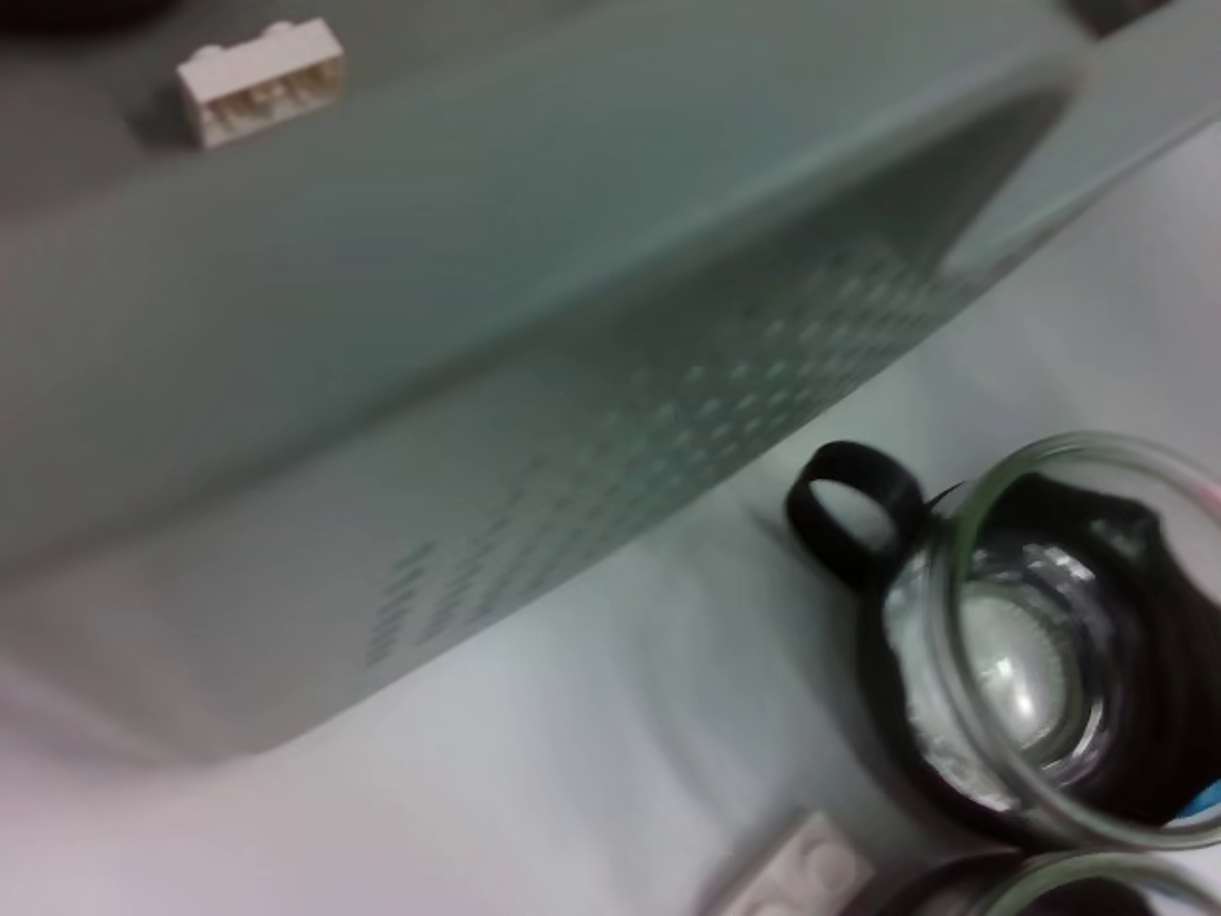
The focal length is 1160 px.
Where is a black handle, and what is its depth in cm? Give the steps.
Position in the image: (853, 466)
Opposite edges: (803, 472), (909, 551)
Size in the image = √((909 - 803)² + (551 - 472)²) = 132 px
Actual size ≈ 2.5 cm
Distance = focal length × actual size / size in the image = 1160 × 2.5 / 132 = 22.0 cm
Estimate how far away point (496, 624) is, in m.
0.226
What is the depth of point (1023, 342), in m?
0.276
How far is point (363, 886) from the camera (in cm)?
20.6
